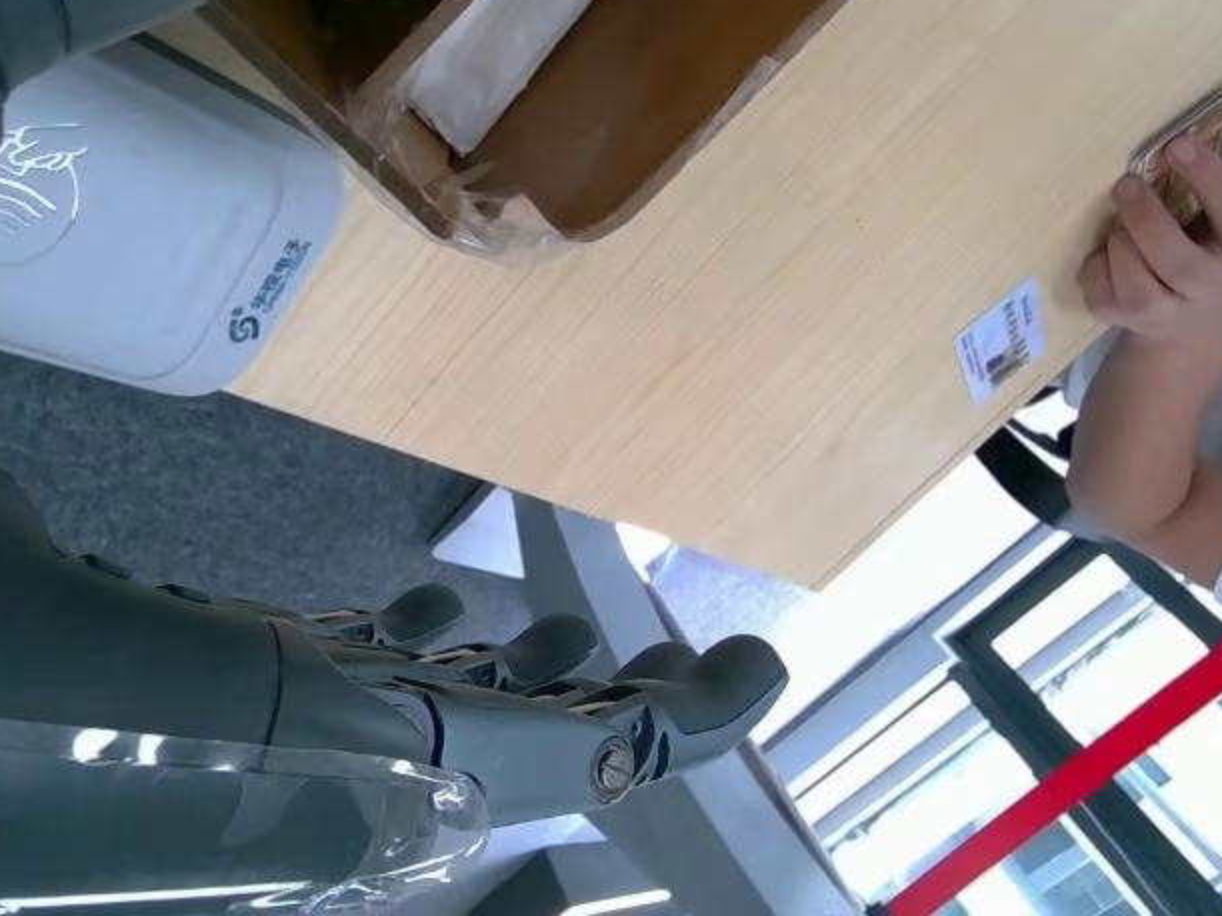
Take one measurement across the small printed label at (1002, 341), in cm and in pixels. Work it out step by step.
Real size: about 5.7 cm
Endpoints: (962, 375), (1041, 310)
Apparent size = sqrt((1041 - 962)^2 + (375 - 310)^2) = 102 px
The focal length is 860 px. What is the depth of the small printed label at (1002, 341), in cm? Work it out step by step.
Depth = focal length * real size / apparent size = 860 * 5.7 / 102 = 48.1 cm
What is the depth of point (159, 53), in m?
0.199
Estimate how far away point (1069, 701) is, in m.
3.753
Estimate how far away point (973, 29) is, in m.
0.328
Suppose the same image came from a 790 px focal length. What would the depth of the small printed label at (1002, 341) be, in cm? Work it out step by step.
Depth = focal length * real size / apparent size = 790 * 5.7 / 102 = 44.1 cm
